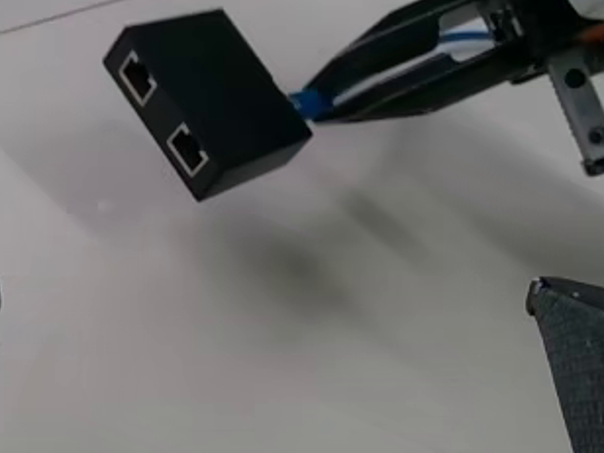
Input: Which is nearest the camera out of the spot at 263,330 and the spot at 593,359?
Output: the spot at 593,359
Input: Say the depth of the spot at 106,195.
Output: 24.3 centimetres
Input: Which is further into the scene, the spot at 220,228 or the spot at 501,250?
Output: the spot at 501,250
